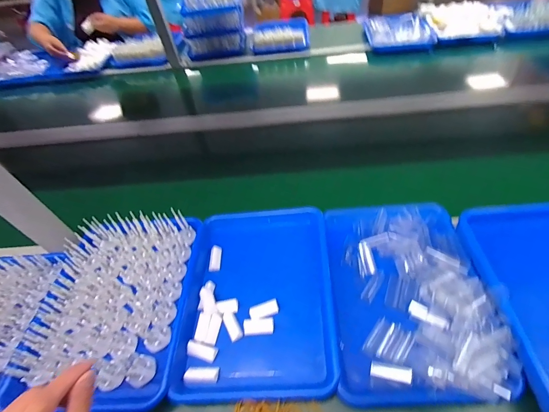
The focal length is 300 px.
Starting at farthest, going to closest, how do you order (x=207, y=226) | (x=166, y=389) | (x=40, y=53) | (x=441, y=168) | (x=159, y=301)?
(x=40, y=53) > (x=441, y=168) > (x=207, y=226) > (x=159, y=301) > (x=166, y=389)

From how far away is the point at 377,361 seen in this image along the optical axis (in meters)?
0.406

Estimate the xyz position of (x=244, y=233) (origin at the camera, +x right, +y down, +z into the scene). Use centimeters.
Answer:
(-6.0, 5.7, 60.3)

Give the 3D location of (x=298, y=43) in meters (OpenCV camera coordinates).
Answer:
(0.107, -0.686, 1.270)

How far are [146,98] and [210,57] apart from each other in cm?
52.6

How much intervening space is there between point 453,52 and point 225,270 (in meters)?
1.247

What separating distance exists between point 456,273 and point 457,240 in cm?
9.0

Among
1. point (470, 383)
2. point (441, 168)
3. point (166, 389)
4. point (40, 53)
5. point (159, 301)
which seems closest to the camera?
point (470, 383)

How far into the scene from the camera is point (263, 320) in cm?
47.4

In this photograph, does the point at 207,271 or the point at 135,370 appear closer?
the point at 135,370

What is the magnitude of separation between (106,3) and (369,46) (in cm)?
125.9

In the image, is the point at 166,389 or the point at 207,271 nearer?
the point at 166,389

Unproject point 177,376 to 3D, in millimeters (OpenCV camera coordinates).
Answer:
(-140, 248, 432)

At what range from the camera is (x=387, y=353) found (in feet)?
1.357

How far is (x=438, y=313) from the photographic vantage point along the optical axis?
426mm

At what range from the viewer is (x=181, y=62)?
1289 millimetres

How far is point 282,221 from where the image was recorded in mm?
604

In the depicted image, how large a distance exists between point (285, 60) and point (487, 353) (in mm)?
1259

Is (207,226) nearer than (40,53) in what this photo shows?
Yes

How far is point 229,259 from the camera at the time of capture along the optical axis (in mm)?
579

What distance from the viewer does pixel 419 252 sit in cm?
49.7

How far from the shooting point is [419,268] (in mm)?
477

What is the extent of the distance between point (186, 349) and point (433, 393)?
1.152 feet
